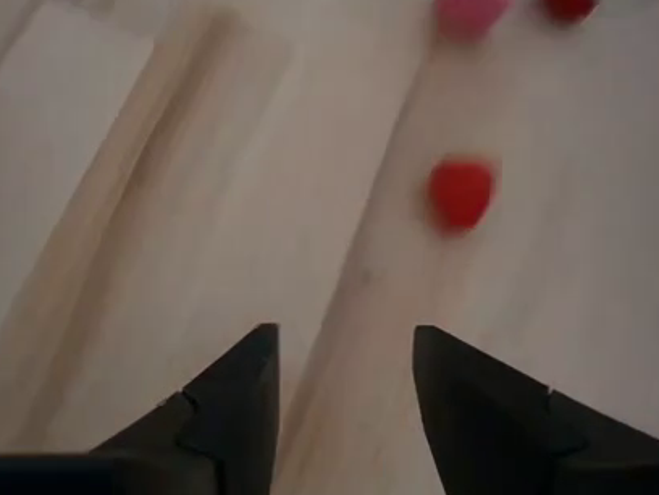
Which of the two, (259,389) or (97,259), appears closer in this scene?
(259,389)

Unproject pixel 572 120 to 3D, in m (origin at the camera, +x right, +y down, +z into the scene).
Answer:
(0.102, -0.054, 0.228)

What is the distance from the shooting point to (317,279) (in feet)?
0.597

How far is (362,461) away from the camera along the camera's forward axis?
171 mm

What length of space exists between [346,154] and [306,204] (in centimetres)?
2.6

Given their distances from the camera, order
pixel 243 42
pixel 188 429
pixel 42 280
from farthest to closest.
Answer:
pixel 243 42, pixel 42 280, pixel 188 429

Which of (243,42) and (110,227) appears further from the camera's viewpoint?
(243,42)

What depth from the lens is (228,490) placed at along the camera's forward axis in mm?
61

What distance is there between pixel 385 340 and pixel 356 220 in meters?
0.044

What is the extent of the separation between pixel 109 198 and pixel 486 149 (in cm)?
14.4

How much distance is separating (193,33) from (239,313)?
105mm

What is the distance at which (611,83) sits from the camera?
0.782ft

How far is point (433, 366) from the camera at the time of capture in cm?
9.4

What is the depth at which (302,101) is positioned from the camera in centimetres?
19.7

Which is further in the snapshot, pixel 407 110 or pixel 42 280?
pixel 407 110

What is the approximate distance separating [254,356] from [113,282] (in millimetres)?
96

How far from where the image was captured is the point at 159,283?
6.60 inches

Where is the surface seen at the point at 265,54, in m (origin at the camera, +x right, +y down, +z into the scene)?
(-0.024, -0.073, 0.198)

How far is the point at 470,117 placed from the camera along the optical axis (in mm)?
215

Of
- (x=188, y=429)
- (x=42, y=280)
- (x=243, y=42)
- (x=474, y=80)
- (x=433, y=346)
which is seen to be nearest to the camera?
(x=188, y=429)

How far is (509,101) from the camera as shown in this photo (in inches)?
8.73

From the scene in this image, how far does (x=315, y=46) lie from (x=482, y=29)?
0.071 meters

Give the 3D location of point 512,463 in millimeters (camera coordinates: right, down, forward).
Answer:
(24, 28, 68)
